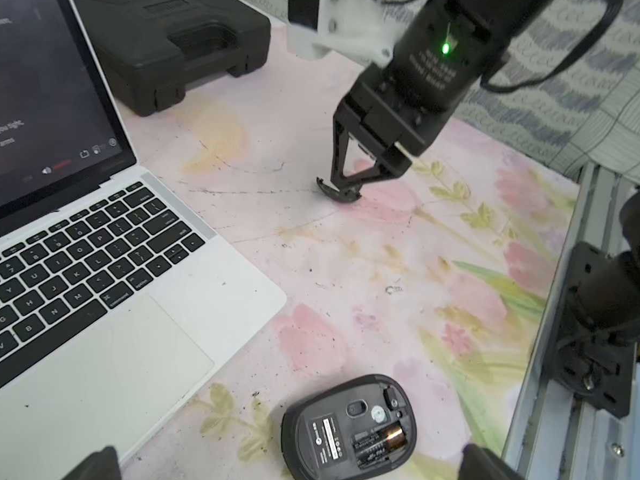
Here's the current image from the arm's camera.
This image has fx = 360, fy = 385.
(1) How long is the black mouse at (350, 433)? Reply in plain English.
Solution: It measures roughly 9.6 cm.
